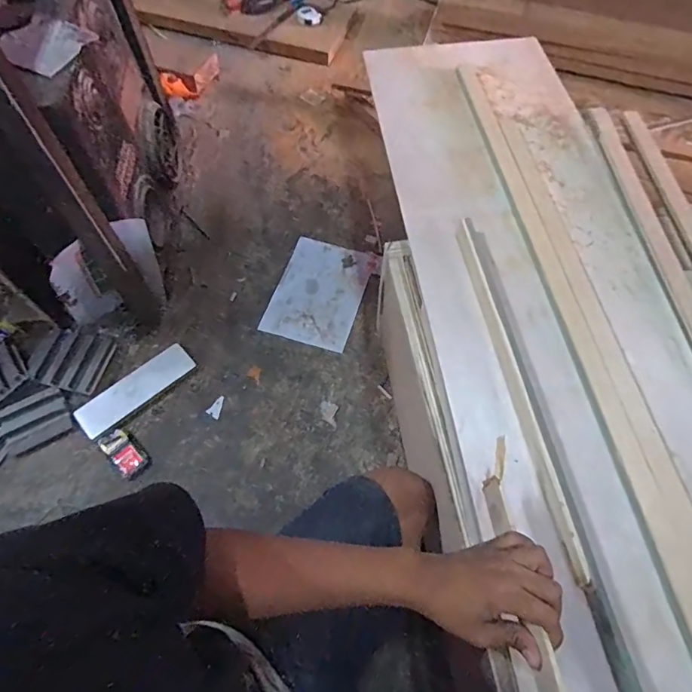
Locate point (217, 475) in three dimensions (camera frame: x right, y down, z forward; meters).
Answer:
(-0.247, 0.248, 0.916)

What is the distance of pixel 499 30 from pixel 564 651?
5.345 feet

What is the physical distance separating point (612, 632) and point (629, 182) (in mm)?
719

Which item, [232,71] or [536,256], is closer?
[536,256]

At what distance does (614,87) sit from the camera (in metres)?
1.450

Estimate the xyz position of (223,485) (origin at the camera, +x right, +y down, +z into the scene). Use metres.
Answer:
(-0.232, 0.265, 0.904)

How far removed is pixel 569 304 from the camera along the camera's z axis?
71.8 cm

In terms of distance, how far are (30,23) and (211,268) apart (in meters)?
0.526

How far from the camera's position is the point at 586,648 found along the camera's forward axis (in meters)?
0.521

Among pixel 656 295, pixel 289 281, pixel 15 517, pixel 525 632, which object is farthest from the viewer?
pixel 289 281

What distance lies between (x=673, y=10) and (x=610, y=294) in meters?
1.155

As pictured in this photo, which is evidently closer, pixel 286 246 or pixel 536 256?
pixel 536 256

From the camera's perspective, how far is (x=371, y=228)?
1205 millimetres

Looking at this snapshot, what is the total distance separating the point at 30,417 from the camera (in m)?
0.953

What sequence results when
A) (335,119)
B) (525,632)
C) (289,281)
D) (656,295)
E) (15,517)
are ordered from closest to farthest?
(525,632), (656,295), (15,517), (289,281), (335,119)

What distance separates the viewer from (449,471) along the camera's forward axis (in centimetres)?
65.2

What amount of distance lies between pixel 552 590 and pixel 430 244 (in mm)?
518

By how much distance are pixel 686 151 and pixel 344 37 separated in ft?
3.529

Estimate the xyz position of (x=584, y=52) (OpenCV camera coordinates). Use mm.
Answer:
(720, -886, 1438)

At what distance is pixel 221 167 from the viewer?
1310 millimetres

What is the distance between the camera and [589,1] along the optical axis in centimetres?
136.9

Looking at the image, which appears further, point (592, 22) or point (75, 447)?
point (592, 22)

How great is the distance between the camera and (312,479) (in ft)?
3.044
